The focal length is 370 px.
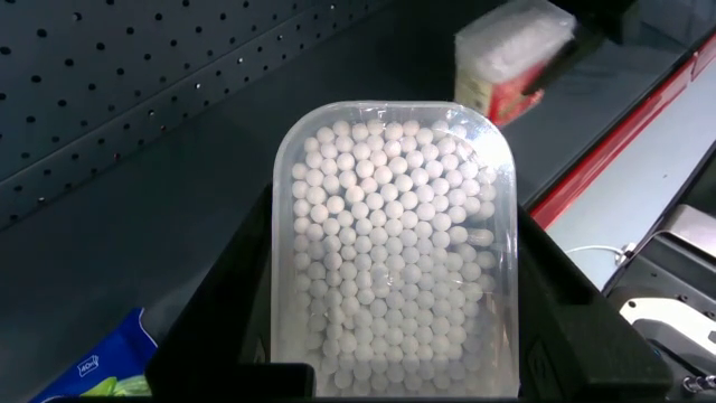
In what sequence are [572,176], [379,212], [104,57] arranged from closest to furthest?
[379,212] < [104,57] < [572,176]

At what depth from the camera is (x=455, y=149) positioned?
0.11 metres

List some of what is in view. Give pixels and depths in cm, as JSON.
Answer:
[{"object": "red strip", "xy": [627, 133], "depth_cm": 39.0}]

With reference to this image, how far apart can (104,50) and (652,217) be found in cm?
61.3

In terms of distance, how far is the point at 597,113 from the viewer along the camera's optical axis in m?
0.39

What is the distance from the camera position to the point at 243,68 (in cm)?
36.2

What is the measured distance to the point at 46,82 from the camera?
258 millimetres

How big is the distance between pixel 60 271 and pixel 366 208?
0.32 m

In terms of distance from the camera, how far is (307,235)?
0.344 feet

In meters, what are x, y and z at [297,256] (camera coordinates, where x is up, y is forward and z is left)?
(-0.015, 0.105, 0.017)

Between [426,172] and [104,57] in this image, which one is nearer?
[426,172]

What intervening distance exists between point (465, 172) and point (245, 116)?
311 mm

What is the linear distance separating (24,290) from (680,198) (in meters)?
0.73

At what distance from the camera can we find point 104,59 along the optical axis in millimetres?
274

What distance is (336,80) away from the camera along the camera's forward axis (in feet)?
1.31

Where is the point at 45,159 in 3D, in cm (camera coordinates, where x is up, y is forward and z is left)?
(3.7, 29.1, 24.8)

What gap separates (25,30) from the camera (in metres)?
0.23

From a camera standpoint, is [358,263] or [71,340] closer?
[358,263]
